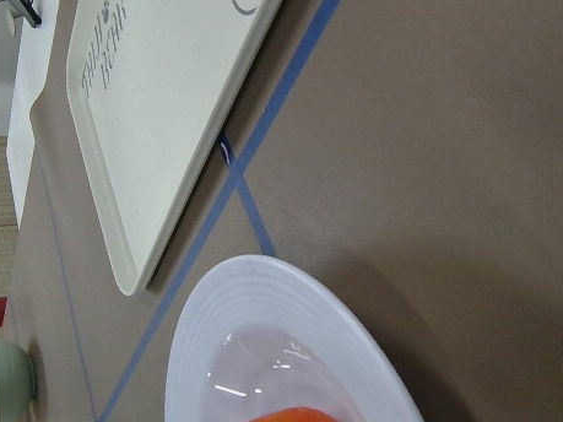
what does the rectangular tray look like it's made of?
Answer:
It looks like molded plastic.
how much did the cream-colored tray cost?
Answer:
Can't tell the tray's price from a photo.
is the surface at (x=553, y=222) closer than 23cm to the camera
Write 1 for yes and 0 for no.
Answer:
1
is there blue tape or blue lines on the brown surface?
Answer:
Yes, there are blue lines.
